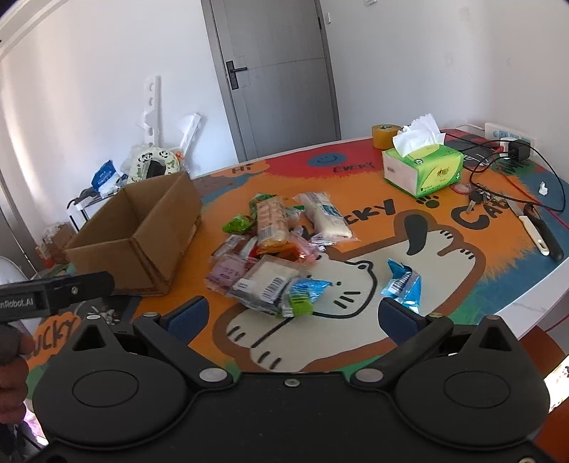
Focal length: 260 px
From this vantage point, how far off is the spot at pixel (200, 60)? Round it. 1.60m
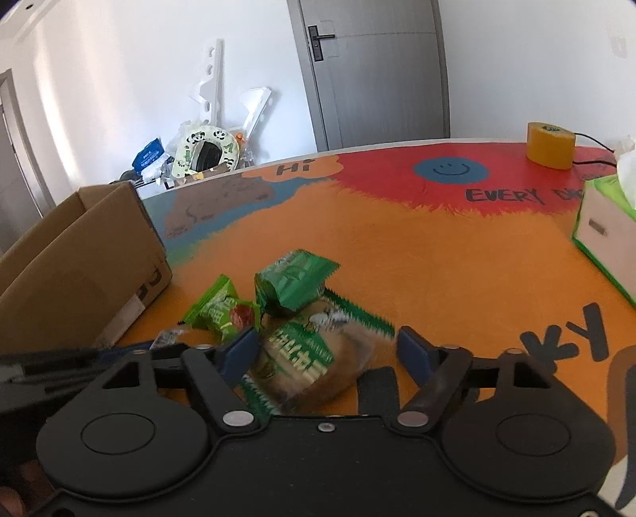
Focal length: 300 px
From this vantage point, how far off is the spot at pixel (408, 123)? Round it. 1.72m
